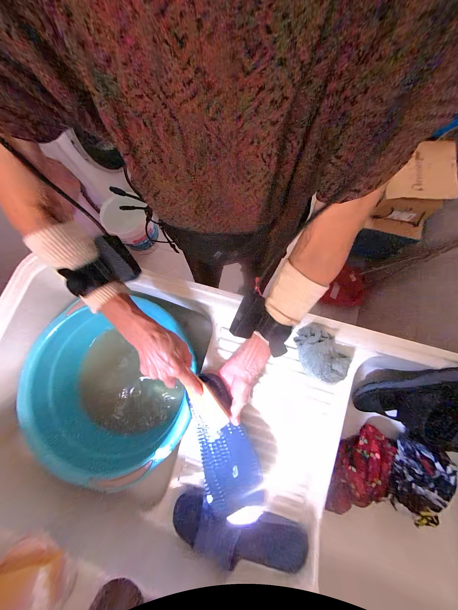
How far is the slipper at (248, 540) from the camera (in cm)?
38.3
